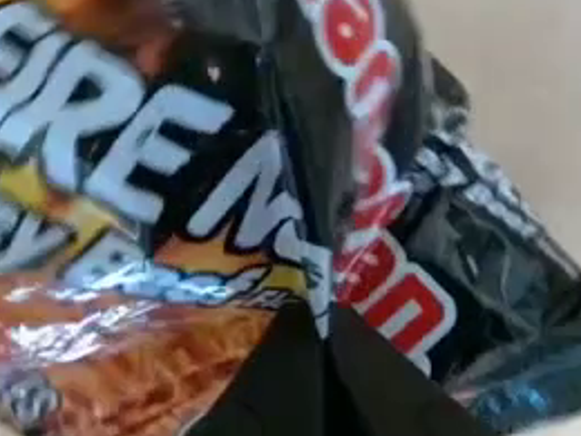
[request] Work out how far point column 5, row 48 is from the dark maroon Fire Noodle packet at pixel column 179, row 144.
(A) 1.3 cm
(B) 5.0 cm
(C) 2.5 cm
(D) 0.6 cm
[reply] C
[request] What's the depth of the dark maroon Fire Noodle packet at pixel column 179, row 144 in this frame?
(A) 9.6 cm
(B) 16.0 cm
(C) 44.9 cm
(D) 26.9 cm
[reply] A
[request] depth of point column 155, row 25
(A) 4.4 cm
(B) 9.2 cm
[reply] B
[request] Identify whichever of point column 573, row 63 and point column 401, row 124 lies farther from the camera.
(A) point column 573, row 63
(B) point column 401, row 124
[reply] A
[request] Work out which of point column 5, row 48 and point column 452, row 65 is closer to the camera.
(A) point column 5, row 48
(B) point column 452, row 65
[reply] A
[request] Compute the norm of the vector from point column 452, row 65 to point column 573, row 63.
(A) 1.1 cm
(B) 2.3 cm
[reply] B
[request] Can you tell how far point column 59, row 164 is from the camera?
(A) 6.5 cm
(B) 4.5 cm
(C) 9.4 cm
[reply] C
